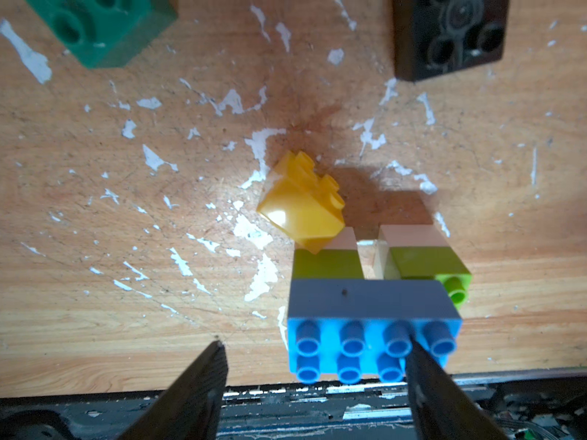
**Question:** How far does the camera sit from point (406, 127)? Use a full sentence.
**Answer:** Point (406, 127) lies at roughly 11.0 centimetres from the camera.

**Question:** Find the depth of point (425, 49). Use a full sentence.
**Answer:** Point (425, 49) lies at roughly 8.0 centimetres from the camera.

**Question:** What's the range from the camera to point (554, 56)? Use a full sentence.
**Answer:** The z-distance from the camera to point (554, 56) is 9.4 centimetres.

